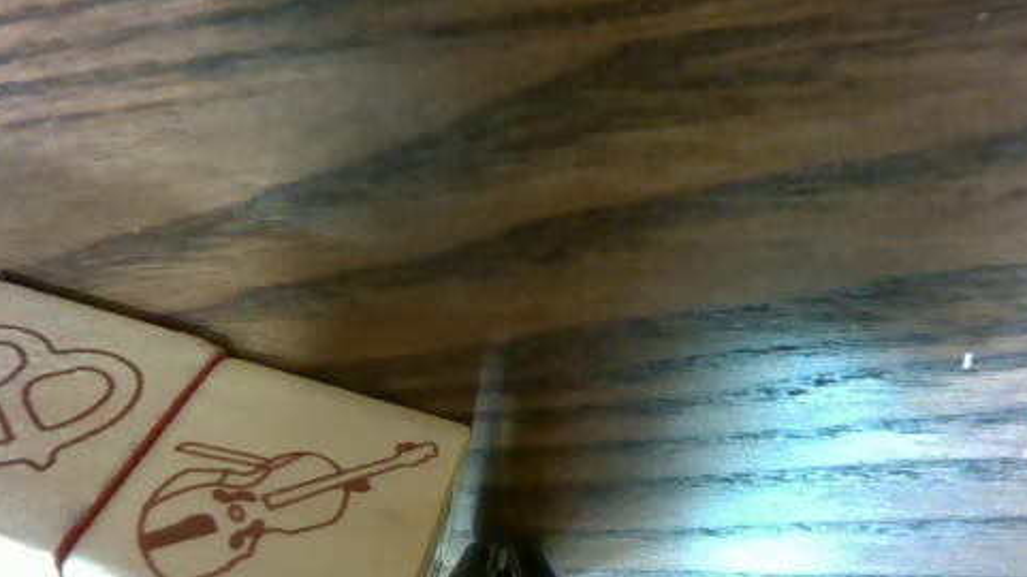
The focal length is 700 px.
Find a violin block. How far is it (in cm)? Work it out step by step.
Position in the image: (259, 543)
Edges: (139, 465), (429, 574)
Apparent size = √((429 − 139)² + (574 − 465)²) = 310 px
True size ≈ 3.1 cm
Distance = focal length × true size / apparent size = 700 × 3.1 / 310 = 7.0 cm
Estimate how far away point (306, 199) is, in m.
0.066
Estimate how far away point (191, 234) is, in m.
0.072
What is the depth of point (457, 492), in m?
0.083
